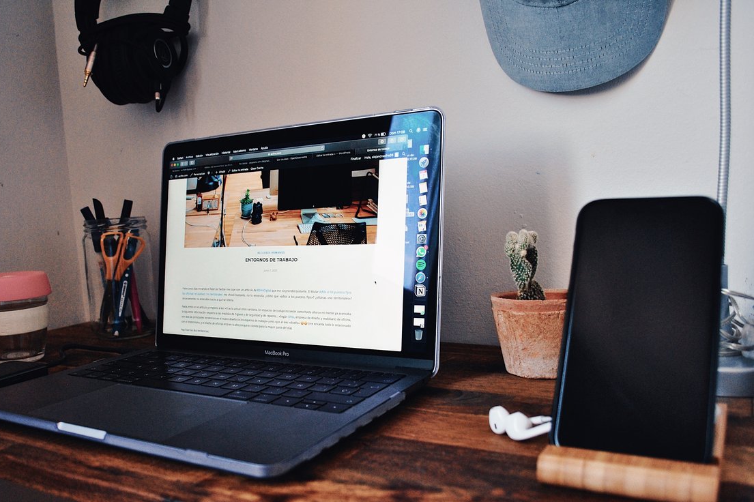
1. Is the smartphone at 641,327 at less than 62 cm from the camera?
A) No
B) Yes
B) Yes
2. Out of the wooden phone stand at 637,472 and the laptop at 270,300, which is closer in?
A) the wooden phone stand
B) the laptop
A) the wooden phone stand
3. Say which is nearer to the lens: the jar of pens at 120,274 or the point at 694,319.
A) the point at 694,319
B) the jar of pens at 120,274
A) the point at 694,319
4. please estimate depth for the laptop keyboard at 245,380
A) 15.1 cm
B) 52.0 cm
C) 96.4 cm
D) 28.0 cm
B) 52.0 cm
5. how far is the laptop keyboard at 245,380 from the smartphone at 641,327 in real life
A) 8.2 cm
B) 48.1 cm
C) 14.8 cm
D) 26.7 cm
D) 26.7 cm
6. Could you estimate how far the point at 391,16 is from the camera?
A) 64.9 cm
B) 103.7 cm
C) 264.6 cm
D) 165.7 cm
A) 64.9 cm
7. please estimate depth for the point at 424,341
A) 140.6 cm
B) 86.0 cm
C) 52.6 cm
D) 230.0 cm
C) 52.6 cm
8. Report the depth value at the point at 95,262.
A) 48.8 cm
B) 77.5 cm
C) 195.0 cm
D) 122.9 cm
B) 77.5 cm
